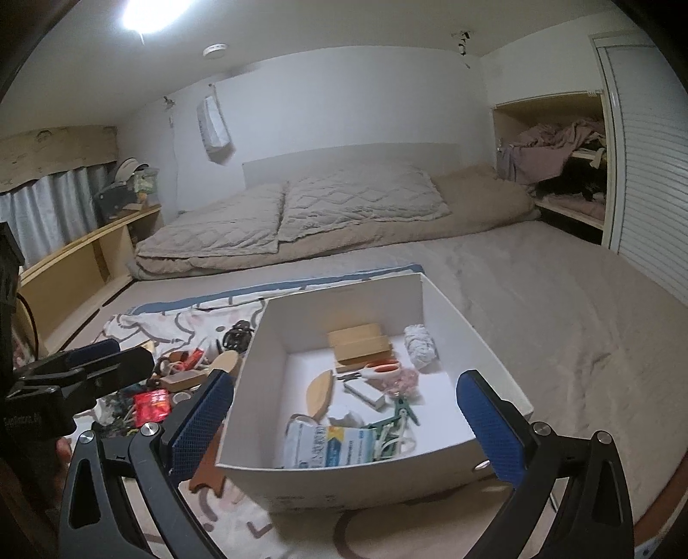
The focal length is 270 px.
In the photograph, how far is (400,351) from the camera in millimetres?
425

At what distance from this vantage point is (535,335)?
406mm

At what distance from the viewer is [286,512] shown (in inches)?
7.95

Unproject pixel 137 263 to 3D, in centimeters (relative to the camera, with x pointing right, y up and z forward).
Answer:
(-94.3, 15.3, 92.4)

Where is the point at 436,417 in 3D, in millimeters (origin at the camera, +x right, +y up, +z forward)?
(115, -153, 302)

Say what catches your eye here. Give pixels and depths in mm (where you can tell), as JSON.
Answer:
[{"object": "white box", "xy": [258, 366], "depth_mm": 320}, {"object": "wooden shelf", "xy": [86, 262]}]

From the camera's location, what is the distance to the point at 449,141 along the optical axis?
1.149 m

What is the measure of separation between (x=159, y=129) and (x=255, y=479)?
64.80 inches

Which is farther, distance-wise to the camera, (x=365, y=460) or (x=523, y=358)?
(x=523, y=358)

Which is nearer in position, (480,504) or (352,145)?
(480,504)

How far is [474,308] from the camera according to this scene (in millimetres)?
520

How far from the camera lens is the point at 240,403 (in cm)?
24.1

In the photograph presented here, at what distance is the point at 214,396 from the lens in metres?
0.089

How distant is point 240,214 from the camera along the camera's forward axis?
1.004 meters

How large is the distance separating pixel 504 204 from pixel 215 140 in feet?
4.414

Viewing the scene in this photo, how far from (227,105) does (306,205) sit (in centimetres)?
75.3

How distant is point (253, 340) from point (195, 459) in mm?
263

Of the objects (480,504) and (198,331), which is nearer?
(480,504)
